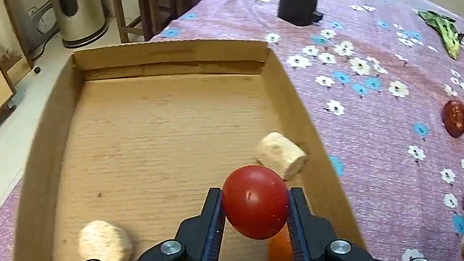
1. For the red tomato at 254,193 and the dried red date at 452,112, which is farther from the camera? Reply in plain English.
Between the dried red date at 452,112 and the red tomato at 254,193, the one that lies farther from the camera is the dried red date.
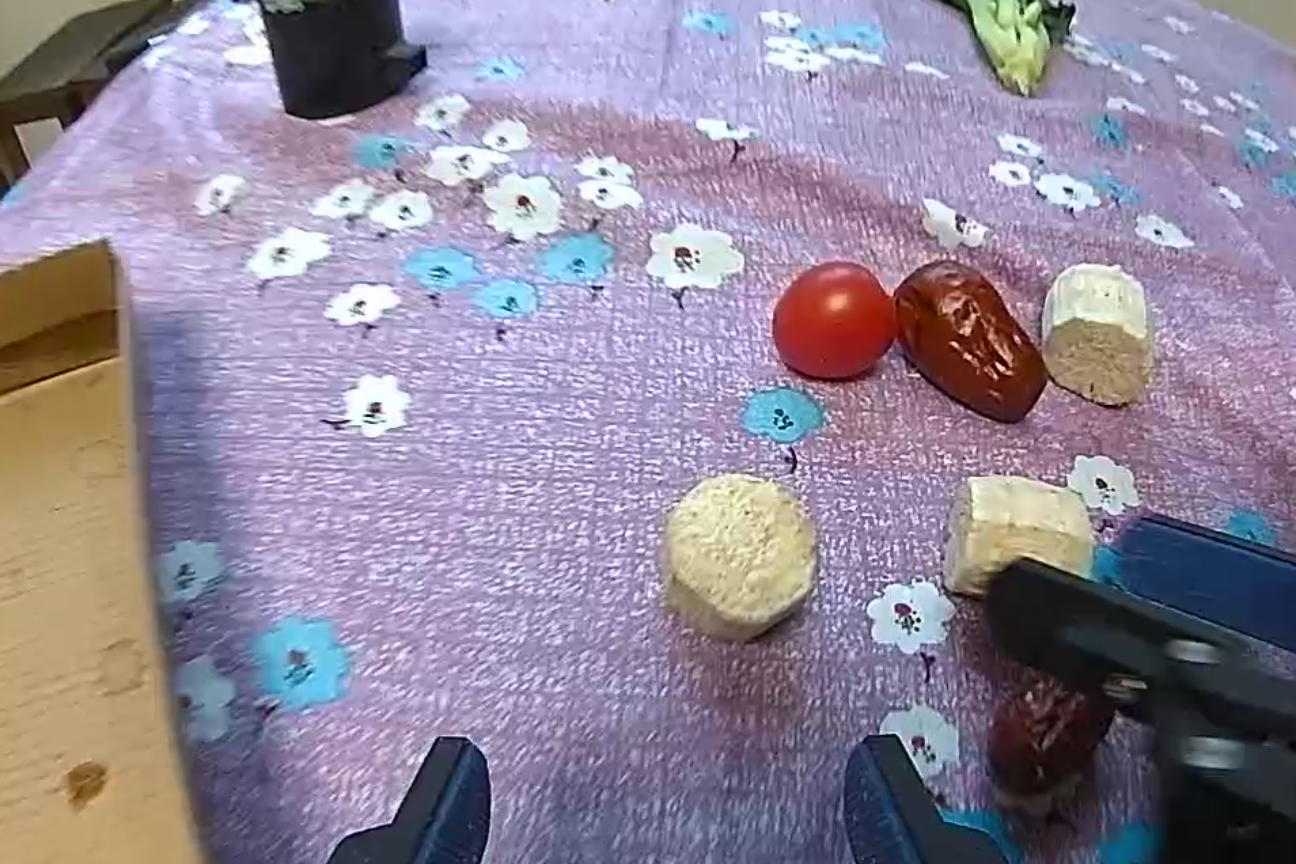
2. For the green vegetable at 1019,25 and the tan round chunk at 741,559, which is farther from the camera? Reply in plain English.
Between the tan round chunk at 741,559 and the green vegetable at 1019,25, the one that lies farther from the camera is the green vegetable.
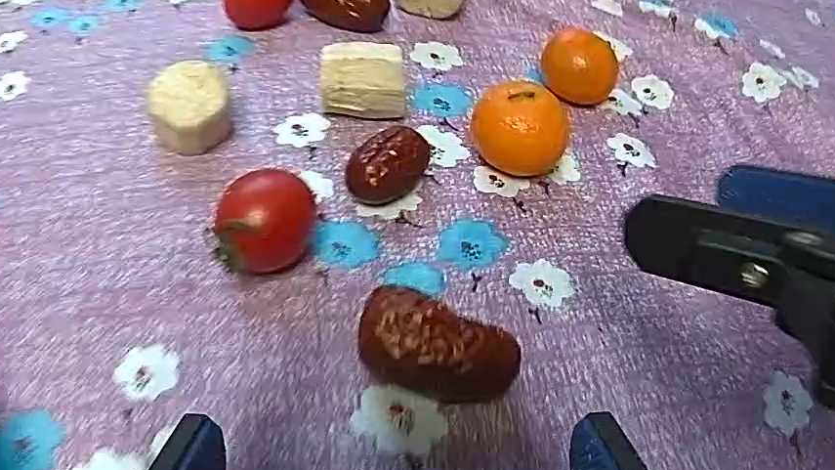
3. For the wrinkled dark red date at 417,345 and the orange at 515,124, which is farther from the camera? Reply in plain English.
Between the orange at 515,124 and the wrinkled dark red date at 417,345, the one that lies farther from the camera is the orange.
